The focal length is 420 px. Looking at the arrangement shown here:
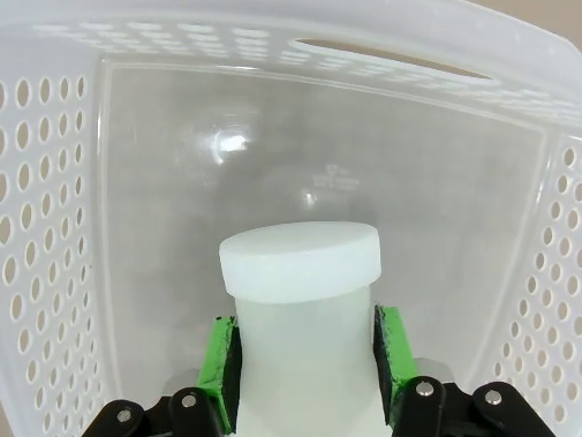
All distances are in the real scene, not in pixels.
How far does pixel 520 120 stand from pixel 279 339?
0.131 meters

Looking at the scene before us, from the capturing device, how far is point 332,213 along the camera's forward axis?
165mm

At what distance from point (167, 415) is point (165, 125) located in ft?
0.332

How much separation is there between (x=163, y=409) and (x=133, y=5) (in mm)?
97

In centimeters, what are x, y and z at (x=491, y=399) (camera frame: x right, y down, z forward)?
(5.0, 4.5, 8.9)

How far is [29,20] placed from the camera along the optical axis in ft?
0.244

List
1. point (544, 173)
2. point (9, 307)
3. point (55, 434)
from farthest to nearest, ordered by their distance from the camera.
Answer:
point (544, 173), point (55, 434), point (9, 307)

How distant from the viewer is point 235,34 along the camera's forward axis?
9.1cm

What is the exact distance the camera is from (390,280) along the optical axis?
0.177 meters

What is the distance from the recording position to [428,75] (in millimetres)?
114

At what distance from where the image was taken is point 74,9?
0.237ft

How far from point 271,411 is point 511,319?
4.96 inches

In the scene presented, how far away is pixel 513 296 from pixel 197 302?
0.482 feet

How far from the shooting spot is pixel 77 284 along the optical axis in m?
0.147

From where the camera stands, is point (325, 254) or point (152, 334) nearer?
point (325, 254)

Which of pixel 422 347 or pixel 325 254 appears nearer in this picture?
pixel 325 254

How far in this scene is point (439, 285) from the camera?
180 mm

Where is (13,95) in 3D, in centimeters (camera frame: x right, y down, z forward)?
(-7.4, -3.4, 9.1)

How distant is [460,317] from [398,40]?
14.7 centimetres

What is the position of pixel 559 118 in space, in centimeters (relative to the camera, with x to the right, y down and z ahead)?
(10.2, -4.0, 13.4)

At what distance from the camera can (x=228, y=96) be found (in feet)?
0.484

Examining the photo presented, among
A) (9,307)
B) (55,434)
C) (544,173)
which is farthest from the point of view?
(544,173)

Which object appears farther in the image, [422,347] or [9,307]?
[422,347]
